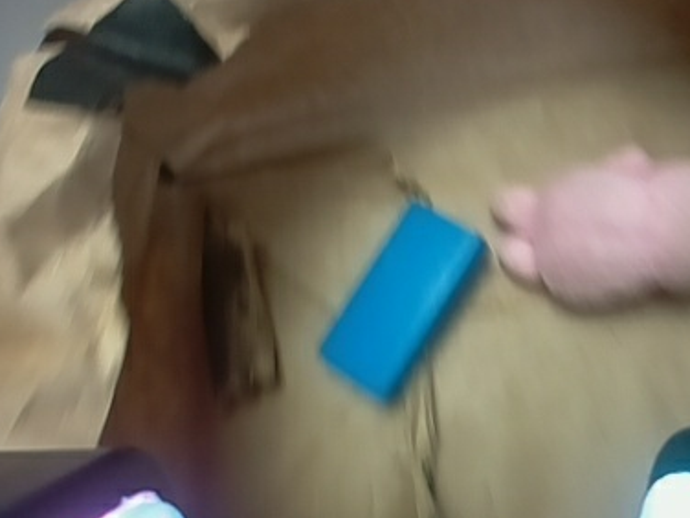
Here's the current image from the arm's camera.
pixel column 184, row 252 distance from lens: 22.7 centimetres
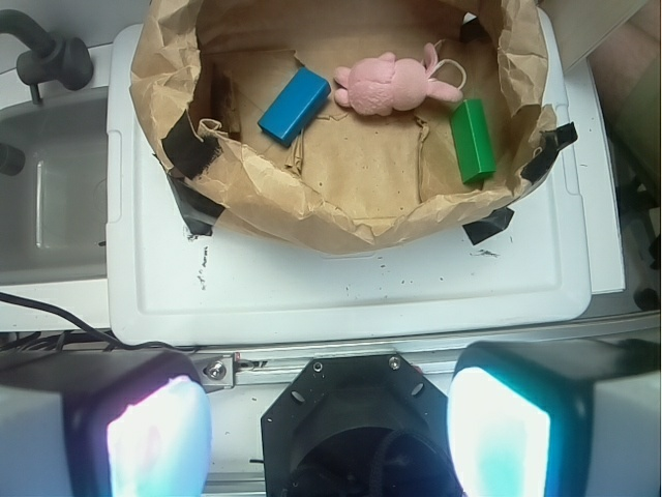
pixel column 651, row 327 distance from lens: 28.1 centimetres
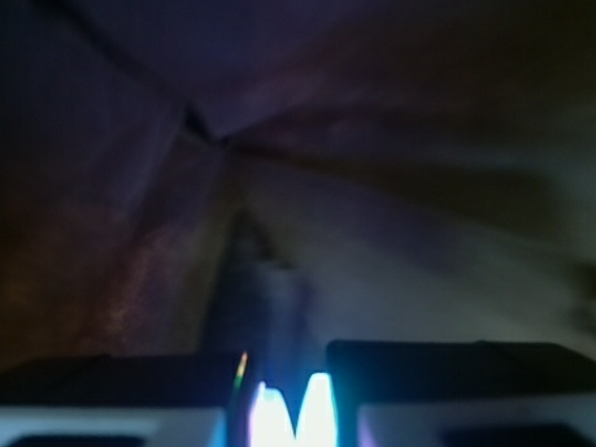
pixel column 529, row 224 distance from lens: 9.9 centimetres
